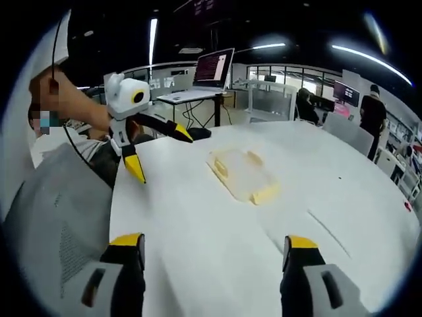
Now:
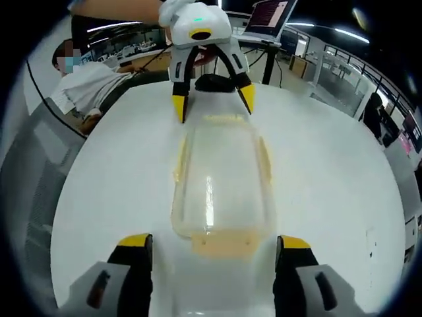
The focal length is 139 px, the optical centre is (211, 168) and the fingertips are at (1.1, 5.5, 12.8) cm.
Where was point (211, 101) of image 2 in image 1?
[205, 144]
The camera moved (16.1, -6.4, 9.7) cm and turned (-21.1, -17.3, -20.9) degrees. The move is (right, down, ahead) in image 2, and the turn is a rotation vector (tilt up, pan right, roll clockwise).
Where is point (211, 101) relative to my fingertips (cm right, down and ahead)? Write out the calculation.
Same point in image 1: (205, 144)
Lens distortion: small
With the camera's turn undone = (205, 144) rotated by (21.1, 17.3, 20.9) degrees = (271, 91)
Parallax in x = 271 - 211 = 60 px
Pixels from centre = 271 - 211 = 60 px
Depth = (focal length * move right - pixels from centre * move ahead) / parallax = (139 * 16.1 - 60 * 9.7) / 60 = (2237.9 - 582) / 60 = 1655.9 / 60 = 27.6 cm
Right of the camera ≈ 0.0 cm
Down from the camera ≈ -14.5 cm
Offset = (right, down, depth) - fingertips = (0.0, -14.5, 27.6) - (1.1, 5.5, 12.8) = (-1.1, -20.0, 14.8) cm
Between the fingers? no
